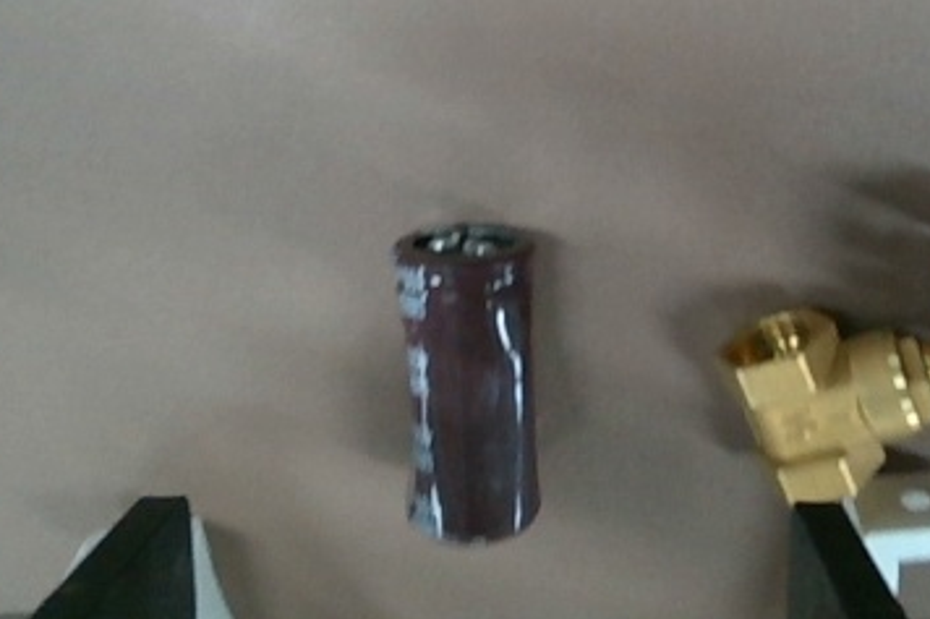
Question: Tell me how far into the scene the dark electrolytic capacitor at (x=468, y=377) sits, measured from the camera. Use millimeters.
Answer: 203 mm.

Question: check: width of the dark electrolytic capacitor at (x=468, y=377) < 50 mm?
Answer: Yes.

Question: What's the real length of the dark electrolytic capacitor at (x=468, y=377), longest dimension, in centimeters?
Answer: 6.6 cm.

